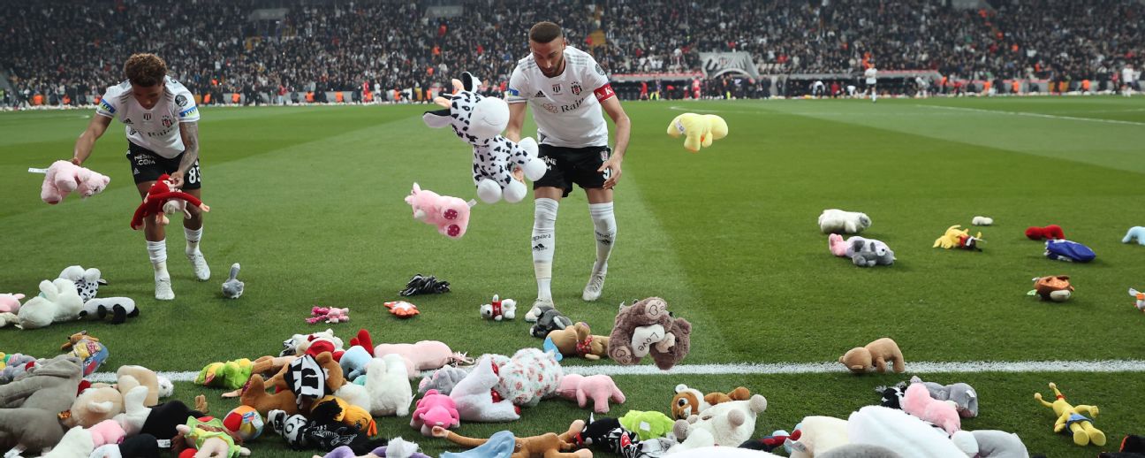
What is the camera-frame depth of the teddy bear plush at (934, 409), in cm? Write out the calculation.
Edges: (903, 394), (961, 423)
True span across the view ~ 28.1 cm
Span in the image = sqrt((961 - 903)**2 + (423 - 394)**2) = 65 px
Focal length ~ 840 px
Distance from the camera = focal length * true span / span in the image = 840 * 28.1 / 65 = 363.1 cm
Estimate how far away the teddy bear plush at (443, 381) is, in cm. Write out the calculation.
Edges: (417, 392), (468, 369)
True span across the view ~ 27.3 cm
Span in the image = sqrt((468 - 417)**2 + (392 - 369)**2) = 56 px
Distance from the camera = focal length * true span / span in the image = 840 * 27.3 / 56 = 409.5 cm
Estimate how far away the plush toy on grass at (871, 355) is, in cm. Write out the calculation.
Edges: (838, 359), (904, 359)
True span across the view ~ 33.9 cm
Span in the image = 904 - 838 = 66 px
Distance from the camera = focal length * true span / span in the image = 840 * 33.9 / 66 = 431.5 cm
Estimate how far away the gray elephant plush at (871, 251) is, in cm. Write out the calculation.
Edges: (846, 251), (894, 254)
True span across the view ~ 39.6 cm
Span in the image = sqrt((894 - 846)**2 + (254 - 251)**2) = 48 px
Distance from the camera = focal length * true span / span in the image = 840 * 39.6 / 48 = 693.0 cm
